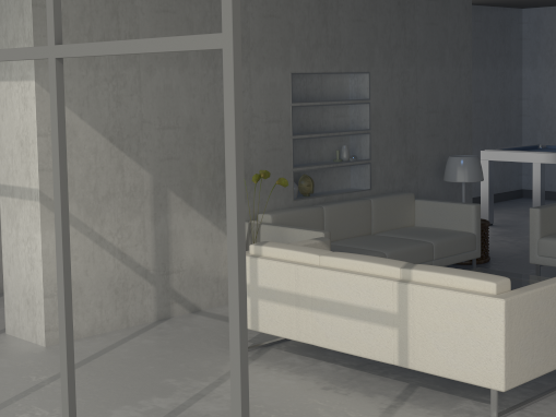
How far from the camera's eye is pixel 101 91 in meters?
6.18

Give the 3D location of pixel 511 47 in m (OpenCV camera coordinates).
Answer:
(3.03, -2.09, 12.47)

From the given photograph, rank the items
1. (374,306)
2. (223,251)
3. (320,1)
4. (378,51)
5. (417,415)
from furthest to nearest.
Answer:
(378,51), (320,1), (223,251), (374,306), (417,415)

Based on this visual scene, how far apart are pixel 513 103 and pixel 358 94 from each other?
202 inches

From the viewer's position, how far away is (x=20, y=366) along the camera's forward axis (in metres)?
5.65

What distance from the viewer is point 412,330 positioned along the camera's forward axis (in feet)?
16.0

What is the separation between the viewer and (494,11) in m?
12.1

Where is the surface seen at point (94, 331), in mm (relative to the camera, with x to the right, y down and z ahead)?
(-1183, 790, 6298)

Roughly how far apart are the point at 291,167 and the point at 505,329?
322 cm

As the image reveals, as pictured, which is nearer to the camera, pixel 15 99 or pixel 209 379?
pixel 209 379

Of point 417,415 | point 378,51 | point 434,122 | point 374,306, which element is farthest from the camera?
point 434,122

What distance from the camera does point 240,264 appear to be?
3095 millimetres

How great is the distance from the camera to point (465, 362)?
4.67 m

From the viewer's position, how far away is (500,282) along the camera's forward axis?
461 centimetres

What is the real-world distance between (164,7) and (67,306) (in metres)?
3.14

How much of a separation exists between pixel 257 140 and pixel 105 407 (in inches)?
111

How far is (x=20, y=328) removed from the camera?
6.25 metres

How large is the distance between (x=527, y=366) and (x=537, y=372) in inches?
4.5

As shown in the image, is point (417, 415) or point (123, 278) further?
point (123, 278)

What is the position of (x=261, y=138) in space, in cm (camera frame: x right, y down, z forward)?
(-12, -53, 721)

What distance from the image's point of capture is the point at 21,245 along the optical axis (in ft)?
20.1

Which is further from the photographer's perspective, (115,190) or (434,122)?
(434,122)

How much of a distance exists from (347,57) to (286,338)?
272cm
